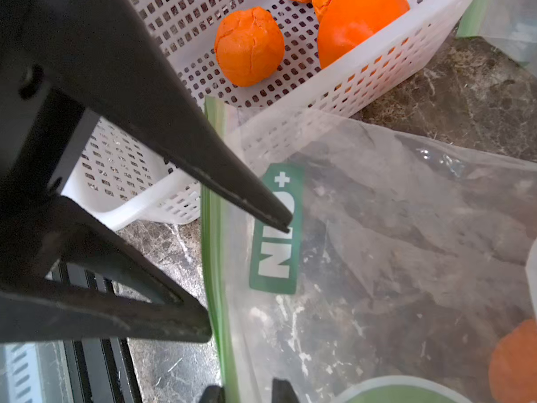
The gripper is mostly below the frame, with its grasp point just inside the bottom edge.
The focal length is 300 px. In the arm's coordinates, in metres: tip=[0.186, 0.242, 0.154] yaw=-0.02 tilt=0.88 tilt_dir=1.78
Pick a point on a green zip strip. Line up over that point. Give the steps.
Green zip strip: at (228, 380)
Where the gripper would land: (249, 398)
Error right in the picture ~ -0.004 m
Error up in the picture ~ 0.005 m
Picture right, in the arm's axes = (cos(yaw), sin(yaw)) = (cos(-0.02), sin(-0.02)) = (1.000, -0.020)
Picture up, in the arm's axes = (-sin(yaw), cos(yaw)) = (0.020, 1.000)
Move = error right * picture right + error up * picture up = -0.004 * (1.000, -0.020) + 0.005 * (0.020, 1.000) = (-0.004, 0.005) m
New position = tip + move = (0.186, 0.242) + (-0.004, 0.005) = (0.182, 0.247) m
Distance to move = sqrt((-0.004)**2 + 0.005**2) = 0.006 m
Lined up to begin with (within 0.02 m)? 0.006 < 0.02, so yes
